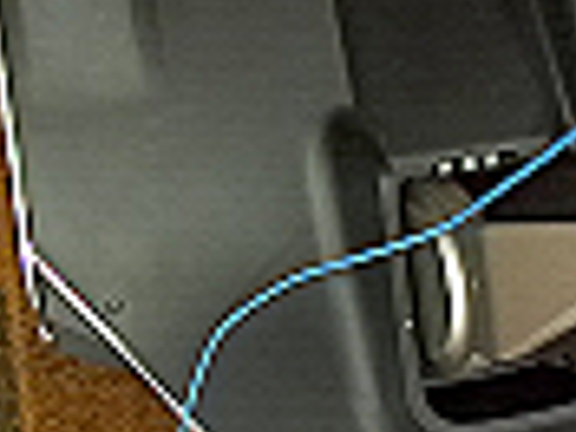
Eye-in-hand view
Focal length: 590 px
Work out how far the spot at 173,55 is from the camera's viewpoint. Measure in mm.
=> I'd estimate 402 mm.
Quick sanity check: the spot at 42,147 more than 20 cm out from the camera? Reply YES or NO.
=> YES
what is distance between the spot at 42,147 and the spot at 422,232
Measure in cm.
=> ~24.4 cm
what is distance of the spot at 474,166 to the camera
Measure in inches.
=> Close to 17.2 in.
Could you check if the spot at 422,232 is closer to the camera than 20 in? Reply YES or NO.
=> YES
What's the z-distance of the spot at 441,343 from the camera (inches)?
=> Close to 13.7 in.
